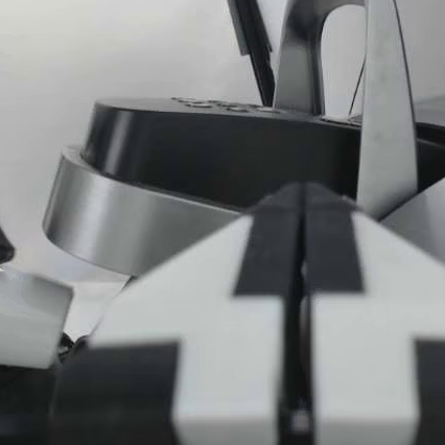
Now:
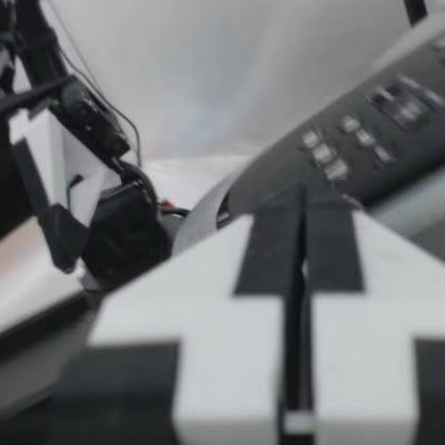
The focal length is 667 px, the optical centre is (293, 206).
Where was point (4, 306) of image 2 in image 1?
out of view
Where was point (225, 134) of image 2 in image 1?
hidden
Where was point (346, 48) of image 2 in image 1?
hidden
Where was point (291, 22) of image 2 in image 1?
hidden
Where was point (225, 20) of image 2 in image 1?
hidden
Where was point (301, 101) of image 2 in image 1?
hidden
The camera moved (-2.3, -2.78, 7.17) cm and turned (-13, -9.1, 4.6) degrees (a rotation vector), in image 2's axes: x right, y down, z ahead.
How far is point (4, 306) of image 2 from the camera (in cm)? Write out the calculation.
Same point in image 1: out of view, so can't triangulate
Depth by eye ≈ 87.6 cm
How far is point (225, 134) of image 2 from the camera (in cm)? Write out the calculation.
Same point in image 1: hidden, so can't triangulate
Depth by eye ≈ 96.6 cm
